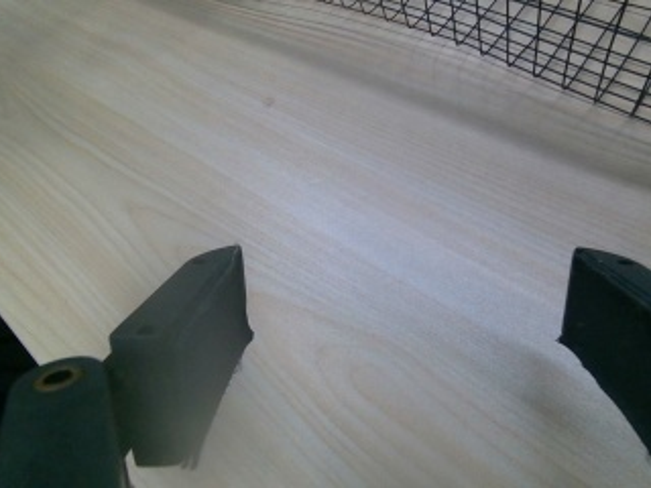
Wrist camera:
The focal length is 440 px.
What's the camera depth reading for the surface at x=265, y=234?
18.2 centimetres
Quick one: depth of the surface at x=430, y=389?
13.5 centimetres
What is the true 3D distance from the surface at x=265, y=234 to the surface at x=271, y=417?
7.0 centimetres
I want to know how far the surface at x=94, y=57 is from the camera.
28.5 centimetres
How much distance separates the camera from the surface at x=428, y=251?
15.6 centimetres
